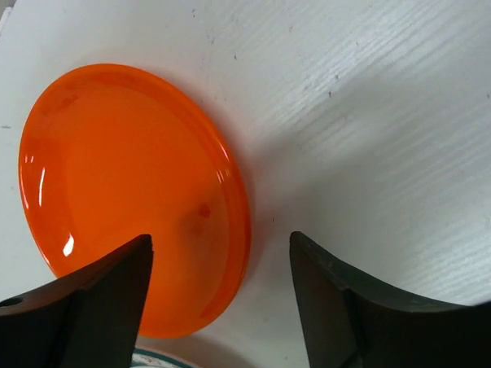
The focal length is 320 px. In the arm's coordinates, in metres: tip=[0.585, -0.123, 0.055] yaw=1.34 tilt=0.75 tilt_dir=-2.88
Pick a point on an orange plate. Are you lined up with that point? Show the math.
Orange plate: at (122, 159)
Spot straight below the gripper: (229, 232)
Error right in the picture ≈ -0.065 m
Error up in the picture ≈ 0.034 m
Picture right, in the arm's axes = (cos(yaw), sin(yaw)) = (cos(1.34), sin(1.34)) = (0.229, 0.973)
Picture up, in the arm's axes = (-sin(yaw), cos(yaw)) = (-0.973, 0.229)
Move = error right · picture right + error up · picture up = -0.065 · (0.229, 0.973) + 0.034 · (-0.973, 0.229) = (-0.048, -0.055) m
New position = tip + move = (0.585, -0.123) + (-0.048, -0.055) = (0.537, -0.178) m
Length of the move = √((-0.048)² + (-0.055)²) = 0.073 m
Lined up (within 0.02 m)? 0.073 ≥ 0.02, so no
